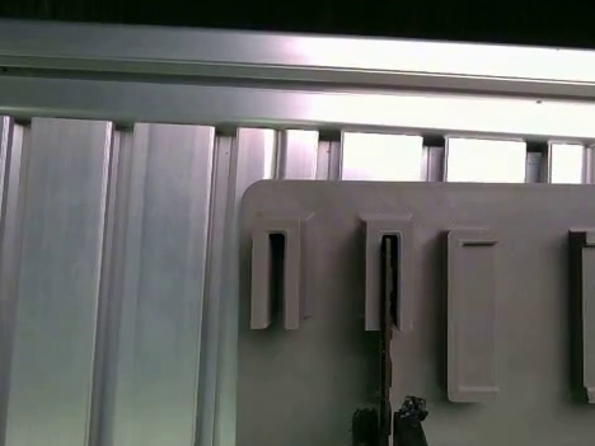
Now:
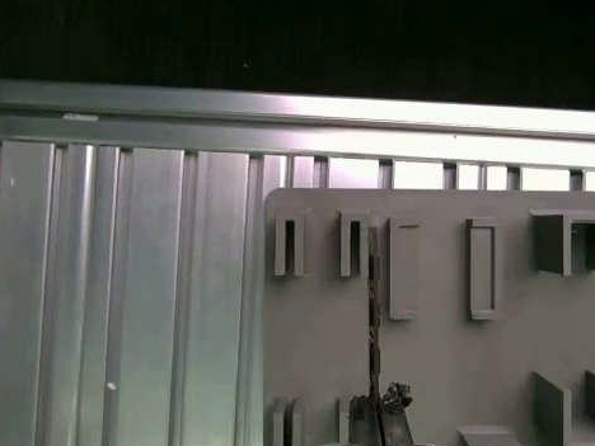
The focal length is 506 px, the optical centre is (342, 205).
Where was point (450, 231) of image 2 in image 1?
[546, 252]
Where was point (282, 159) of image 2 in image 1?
[268, 134]
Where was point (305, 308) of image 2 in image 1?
[304, 378]
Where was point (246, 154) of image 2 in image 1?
[210, 127]
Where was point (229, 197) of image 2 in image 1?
[183, 195]
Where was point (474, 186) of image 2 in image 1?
[577, 178]
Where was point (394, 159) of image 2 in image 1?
[448, 135]
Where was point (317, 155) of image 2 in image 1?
[323, 129]
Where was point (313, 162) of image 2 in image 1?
[317, 138]
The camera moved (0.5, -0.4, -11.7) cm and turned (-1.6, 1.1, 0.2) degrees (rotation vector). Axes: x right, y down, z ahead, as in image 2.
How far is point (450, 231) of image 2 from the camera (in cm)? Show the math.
In image 1: (546, 252)
Lens distortion: small
With the camera's turn undone = (546, 252) rotated by (1.6, -1.1, -0.2) degrees = (535, 237)
Shift in x = 535 - 450 = 85 px
Pixels from centre = 535 - 342 = 193 px
Depth = (focal length × move right - pixels from centre × move ahead) / shift = (506 × 0.5 - 193 × (-11.7)) / 85 = (253 - (-2258.1)) / 85 = 2511.1 / 85 = 29.5 cm
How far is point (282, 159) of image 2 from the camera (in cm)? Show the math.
In image 1: (268, 134)
Lens distortion: small
With the camera's turn undone = (268, 134) rotated by (1.6, -1.1, -0.2) degrees = (257, 120)
Shift in y = 120 - 159 = -39 px
Pixels from centre = 120 - 205 = -85 px
Depth = (focal length × move down - pixels from centre × move ahead) / shift = (506 × (-0.4) - (-85) × (-11.7)) / (-39) = (-202.4 - 994.5) / (-39) = -1196.9 / (-39) = 30.7 cm
